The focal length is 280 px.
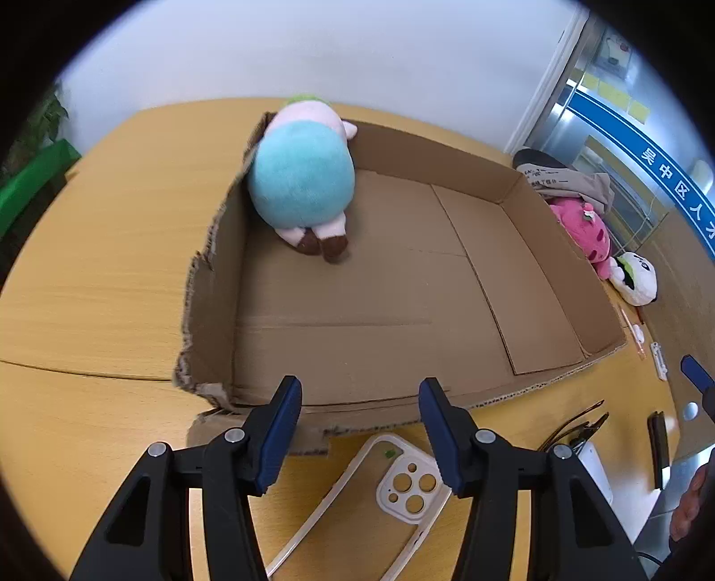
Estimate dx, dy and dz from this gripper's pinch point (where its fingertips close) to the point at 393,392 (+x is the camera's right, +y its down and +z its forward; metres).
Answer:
(0.026, 0.027, 0.067)

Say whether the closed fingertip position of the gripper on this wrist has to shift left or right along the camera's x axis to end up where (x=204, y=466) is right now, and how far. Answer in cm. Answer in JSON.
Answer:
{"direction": "left", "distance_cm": 4.2}

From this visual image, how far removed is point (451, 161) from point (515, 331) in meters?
0.268

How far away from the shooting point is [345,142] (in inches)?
9.01

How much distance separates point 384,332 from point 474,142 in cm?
89.8

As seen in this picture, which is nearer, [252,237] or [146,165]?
[252,237]

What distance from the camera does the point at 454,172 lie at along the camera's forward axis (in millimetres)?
377

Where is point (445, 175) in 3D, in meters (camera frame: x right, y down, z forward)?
(0.137, -0.211, 0.380)

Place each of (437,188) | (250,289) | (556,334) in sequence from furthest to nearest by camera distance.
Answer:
(437,188) → (556,334) → (250,289)

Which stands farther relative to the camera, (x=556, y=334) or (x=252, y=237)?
(x=556, y=334)

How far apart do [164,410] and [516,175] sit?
22.48 inches

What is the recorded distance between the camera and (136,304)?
0.597ft

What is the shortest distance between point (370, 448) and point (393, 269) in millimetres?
169

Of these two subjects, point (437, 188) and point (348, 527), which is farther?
point (437, 188)

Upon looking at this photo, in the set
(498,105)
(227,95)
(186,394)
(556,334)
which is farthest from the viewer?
(498,105)

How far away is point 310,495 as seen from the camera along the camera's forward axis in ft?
0.483

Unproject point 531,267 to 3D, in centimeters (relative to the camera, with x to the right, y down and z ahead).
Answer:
(26.6, -6.5, 36.0)

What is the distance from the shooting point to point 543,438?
0.684 feet

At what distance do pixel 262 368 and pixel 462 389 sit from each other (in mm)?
160

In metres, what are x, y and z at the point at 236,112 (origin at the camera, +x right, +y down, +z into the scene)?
(-0.282, -0.456, 0.470)

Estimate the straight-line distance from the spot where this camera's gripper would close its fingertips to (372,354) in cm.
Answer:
8.1

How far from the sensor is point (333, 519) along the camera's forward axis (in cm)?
14.0

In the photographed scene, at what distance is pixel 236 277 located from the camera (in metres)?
0.198

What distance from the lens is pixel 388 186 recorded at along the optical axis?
360 mm

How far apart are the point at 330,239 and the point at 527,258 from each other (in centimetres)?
32.7

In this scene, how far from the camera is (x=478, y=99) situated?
0.669 metres

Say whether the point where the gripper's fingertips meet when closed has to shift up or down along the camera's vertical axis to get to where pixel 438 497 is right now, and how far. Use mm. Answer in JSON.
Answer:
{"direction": "down", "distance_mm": 100}
